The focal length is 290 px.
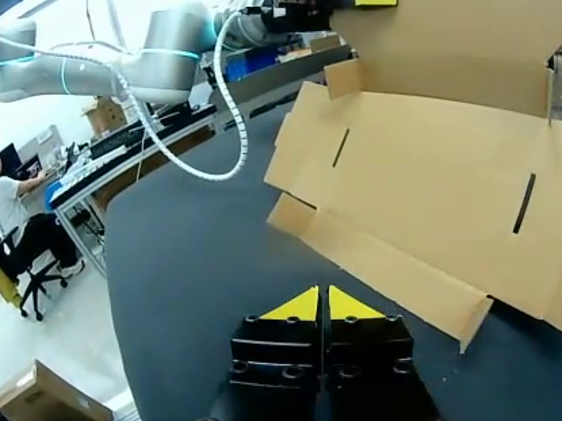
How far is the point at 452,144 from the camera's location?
0.633 ft

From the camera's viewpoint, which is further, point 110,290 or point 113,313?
point 110,290

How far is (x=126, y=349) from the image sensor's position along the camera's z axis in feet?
0.760

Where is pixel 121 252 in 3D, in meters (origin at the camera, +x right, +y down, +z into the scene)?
(-0.249, 0.067, 0.389)

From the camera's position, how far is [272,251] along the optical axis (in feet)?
0.969

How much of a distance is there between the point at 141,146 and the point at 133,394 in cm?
121.9

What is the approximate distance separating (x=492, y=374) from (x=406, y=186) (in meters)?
0.168

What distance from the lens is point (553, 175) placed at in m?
0.122

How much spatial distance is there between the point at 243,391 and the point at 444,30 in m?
0.263

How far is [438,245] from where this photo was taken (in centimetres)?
19.6

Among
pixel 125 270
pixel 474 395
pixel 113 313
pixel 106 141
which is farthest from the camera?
pixel 106 141

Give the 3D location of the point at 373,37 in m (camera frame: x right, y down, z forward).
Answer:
(0.086, -0.172, 0.234)

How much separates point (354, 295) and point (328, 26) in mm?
290

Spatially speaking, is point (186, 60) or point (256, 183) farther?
point (256, 183)

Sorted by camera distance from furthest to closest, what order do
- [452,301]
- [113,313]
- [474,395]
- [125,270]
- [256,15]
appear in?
[125,270]
[256,15]
[113,313]
[452,301]
[474,395]

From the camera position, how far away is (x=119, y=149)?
1.133 metres

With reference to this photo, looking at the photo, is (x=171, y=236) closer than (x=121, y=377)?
Yes

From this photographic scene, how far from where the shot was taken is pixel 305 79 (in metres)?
2.098

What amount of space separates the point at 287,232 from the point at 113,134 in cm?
130.4

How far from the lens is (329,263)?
0.257m

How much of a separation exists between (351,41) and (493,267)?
25.6cm

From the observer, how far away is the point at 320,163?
0.314 m

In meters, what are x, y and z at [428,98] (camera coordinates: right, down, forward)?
(0.130, -0.101, 0.217)
